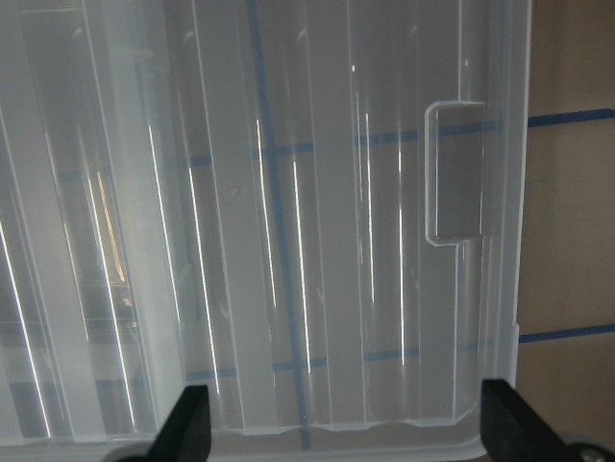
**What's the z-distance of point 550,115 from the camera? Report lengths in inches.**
about 17.5 in

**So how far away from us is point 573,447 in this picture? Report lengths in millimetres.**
about 105 mm

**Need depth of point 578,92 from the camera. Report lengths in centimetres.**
about 43.9 cm

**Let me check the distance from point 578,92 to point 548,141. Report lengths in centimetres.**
about 5.3 cm

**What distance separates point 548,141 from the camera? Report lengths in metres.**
about 0.450 m

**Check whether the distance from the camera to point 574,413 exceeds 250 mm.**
yep

